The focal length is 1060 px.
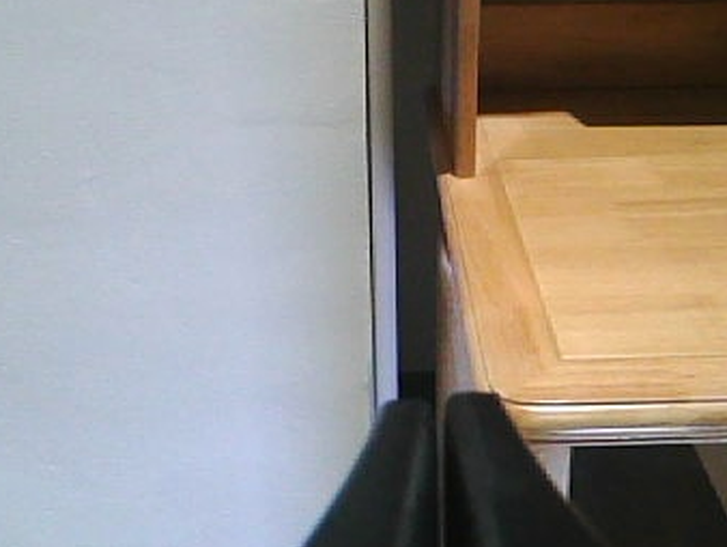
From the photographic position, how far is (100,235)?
0.804 meters

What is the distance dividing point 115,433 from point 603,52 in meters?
0.540

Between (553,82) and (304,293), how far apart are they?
0.329m

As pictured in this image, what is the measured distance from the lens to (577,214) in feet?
2.348

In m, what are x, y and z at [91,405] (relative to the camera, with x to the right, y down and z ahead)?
(-0.214, 0.104, 0.870)

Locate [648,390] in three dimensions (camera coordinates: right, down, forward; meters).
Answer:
(0.141, 0.058, 0.525)

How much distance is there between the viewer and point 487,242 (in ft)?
2.239

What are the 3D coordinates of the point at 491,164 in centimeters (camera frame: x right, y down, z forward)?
(9.8, -8.3, 80.8)

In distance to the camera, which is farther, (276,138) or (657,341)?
(276,138)

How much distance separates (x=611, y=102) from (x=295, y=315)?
34.6cm

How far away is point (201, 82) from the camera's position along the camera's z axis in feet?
2.460

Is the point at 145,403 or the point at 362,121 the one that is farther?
the point at 145,403

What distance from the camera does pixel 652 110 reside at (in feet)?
2.979

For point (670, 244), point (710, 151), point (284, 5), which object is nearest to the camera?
point (670, 244)

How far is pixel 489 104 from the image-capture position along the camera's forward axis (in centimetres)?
93.9

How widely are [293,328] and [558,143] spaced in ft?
0.841

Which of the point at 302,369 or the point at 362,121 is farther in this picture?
the point at 302,369

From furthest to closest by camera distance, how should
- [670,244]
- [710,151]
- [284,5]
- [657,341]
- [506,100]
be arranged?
[506,100], [710,151], [284,5], [670,244], [657,341]

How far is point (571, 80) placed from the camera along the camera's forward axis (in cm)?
97.3

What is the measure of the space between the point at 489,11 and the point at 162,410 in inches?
17.58

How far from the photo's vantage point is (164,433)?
88.3 centimetres

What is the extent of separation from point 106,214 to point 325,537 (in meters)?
0.734

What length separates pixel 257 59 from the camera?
29.18 inches
